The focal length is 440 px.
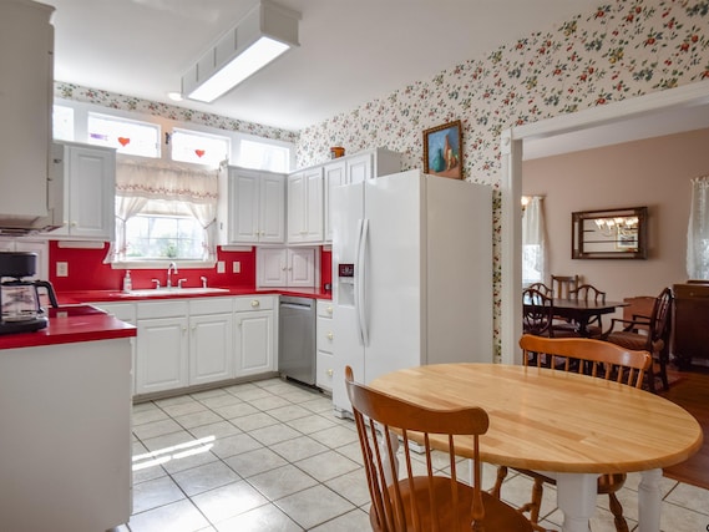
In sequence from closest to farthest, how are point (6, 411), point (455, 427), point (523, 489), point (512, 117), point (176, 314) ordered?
point (455, 427) < point (6, 411) < point (523, 489) < point (512, 117) < point (176, 314)

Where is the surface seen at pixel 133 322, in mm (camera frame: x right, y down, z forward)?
(-1818, 462, 3627)

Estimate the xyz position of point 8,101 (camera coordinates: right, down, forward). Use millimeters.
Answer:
(-1363, -647, 1725)

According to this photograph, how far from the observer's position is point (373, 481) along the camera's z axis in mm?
1264

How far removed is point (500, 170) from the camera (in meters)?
3.17

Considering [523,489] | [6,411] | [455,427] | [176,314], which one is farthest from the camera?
[176,314]

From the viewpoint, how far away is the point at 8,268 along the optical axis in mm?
1744

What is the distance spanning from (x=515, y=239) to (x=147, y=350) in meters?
3.05

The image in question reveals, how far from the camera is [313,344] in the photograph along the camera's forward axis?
3974mm

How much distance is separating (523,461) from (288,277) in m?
4.11

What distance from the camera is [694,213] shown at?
17.3 ft

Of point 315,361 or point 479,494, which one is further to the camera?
point 315,361

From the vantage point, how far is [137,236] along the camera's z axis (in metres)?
4.25

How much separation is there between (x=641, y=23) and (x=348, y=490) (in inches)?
118

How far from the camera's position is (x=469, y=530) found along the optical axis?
1204mm

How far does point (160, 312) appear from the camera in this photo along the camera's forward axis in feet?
12.3

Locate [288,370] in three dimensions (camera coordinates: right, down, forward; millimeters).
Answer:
(-648, 1024, 4328)

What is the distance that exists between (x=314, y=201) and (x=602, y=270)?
425 cm

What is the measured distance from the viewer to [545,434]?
4.03 feet

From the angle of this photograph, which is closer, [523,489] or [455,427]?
[455,427]

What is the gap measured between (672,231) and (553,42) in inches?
153

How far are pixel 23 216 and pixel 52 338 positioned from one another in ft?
1.73

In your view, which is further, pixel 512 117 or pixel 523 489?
pixel 512 117
